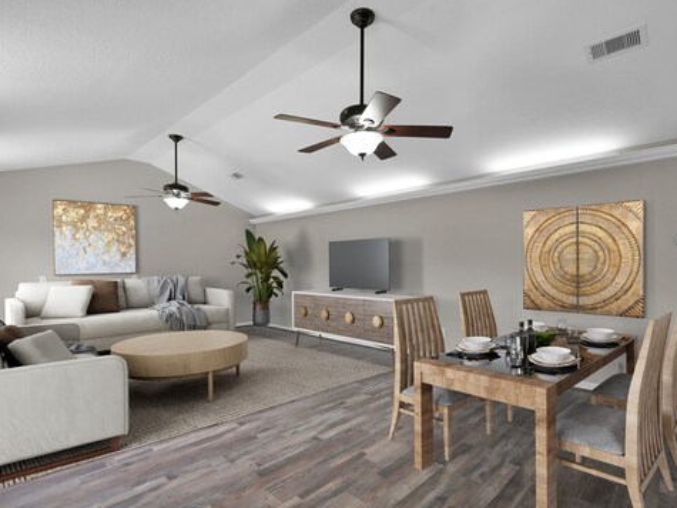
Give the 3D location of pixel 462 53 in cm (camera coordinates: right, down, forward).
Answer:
(90, -144, 292)

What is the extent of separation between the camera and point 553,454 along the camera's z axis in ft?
5.83

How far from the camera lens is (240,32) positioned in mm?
2710

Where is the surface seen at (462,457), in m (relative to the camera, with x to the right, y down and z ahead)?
(0.75, 1.22, 2.38)

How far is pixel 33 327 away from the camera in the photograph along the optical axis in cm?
359

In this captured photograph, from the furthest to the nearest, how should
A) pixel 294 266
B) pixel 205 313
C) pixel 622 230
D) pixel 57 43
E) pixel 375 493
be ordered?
1. pixel 294 266
2. pixel 205 313
3. pixel 622 230
4. pixel 57 43
5. pixel 375 493

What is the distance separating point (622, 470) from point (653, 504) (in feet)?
0.66

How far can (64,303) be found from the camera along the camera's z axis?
204 inches

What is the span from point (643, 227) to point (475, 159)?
161 centimetres

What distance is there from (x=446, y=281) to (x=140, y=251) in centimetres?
484

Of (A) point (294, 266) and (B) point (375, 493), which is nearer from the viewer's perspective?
(B) point (375, 493)

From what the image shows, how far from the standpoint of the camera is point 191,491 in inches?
83.2

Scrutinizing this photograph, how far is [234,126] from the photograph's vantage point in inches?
187

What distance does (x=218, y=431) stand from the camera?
2863 mm

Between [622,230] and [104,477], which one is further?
[622,230]

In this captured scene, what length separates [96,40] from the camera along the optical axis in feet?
8.08

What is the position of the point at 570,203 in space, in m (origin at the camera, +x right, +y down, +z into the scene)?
(2.18, -0.47, 3.72)

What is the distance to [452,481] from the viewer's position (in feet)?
6.94

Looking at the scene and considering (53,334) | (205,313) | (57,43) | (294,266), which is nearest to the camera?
(57,43)

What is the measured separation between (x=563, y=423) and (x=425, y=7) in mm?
2513

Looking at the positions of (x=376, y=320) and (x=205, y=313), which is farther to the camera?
(x=205, y=313)

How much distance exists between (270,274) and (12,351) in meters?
4.40

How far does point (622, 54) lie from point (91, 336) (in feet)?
19.2
